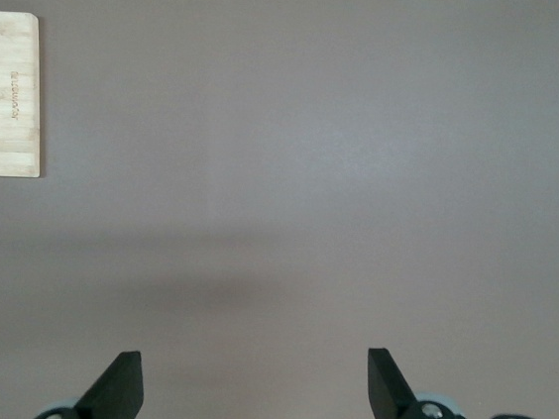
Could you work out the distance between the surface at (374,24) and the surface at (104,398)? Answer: The surface at (374,24) and the surface at (104,398) sit about 59.3cm from each other.
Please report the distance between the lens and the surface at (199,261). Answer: The camera depth at the surface at (199,261) is 59.3cm.
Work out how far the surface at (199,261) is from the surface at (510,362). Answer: The distance separating the surface at (199,261) and the surface at (510,362) is roughly 51.5cm.
